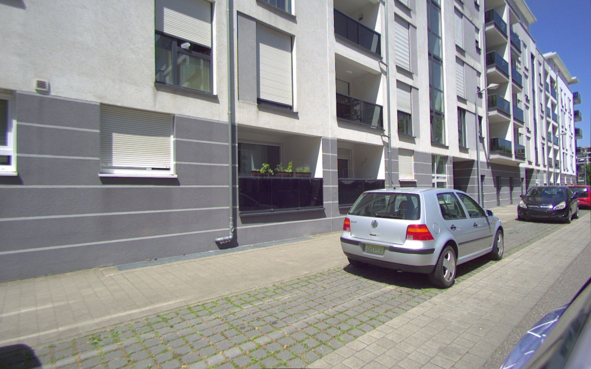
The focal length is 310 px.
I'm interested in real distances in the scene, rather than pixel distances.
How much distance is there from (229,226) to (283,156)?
14.4ft

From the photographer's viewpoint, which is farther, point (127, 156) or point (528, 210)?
point (528, 210)

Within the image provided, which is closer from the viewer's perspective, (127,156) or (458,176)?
(127,156)

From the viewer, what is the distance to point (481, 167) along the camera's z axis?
738 inches

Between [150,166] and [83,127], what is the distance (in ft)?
4.44

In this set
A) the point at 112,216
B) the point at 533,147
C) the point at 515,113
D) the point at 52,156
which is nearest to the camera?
the point at 52,156

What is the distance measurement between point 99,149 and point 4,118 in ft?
4.69

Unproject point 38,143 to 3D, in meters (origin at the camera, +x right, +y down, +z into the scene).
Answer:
(-4.27, -0.61, 5.16)

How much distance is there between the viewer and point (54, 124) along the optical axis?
5.31m

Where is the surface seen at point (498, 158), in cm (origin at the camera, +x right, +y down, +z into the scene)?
(1458, -155, 2151)

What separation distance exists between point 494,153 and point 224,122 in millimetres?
19892

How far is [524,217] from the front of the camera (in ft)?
42.9

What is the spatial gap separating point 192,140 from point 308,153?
14.3 ft

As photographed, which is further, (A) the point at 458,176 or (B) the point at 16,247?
(A) the point at 458,176

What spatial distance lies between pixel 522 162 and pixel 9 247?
3124 centimetres

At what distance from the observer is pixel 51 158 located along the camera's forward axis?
5256mm

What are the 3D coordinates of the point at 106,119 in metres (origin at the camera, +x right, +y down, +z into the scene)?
(-3.63, -1.16, 5.97)

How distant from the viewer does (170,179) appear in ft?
21.6

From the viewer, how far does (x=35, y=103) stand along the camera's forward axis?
5.16 m

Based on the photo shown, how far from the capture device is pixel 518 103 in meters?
25.5

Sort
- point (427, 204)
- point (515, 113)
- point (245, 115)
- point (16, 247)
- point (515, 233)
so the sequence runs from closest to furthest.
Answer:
point (427, 204) → point (16, 247) → point (245, 115) → point (515, 233) → point (515, 113)

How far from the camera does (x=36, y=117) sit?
16.9ft

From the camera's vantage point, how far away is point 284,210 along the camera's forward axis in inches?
341
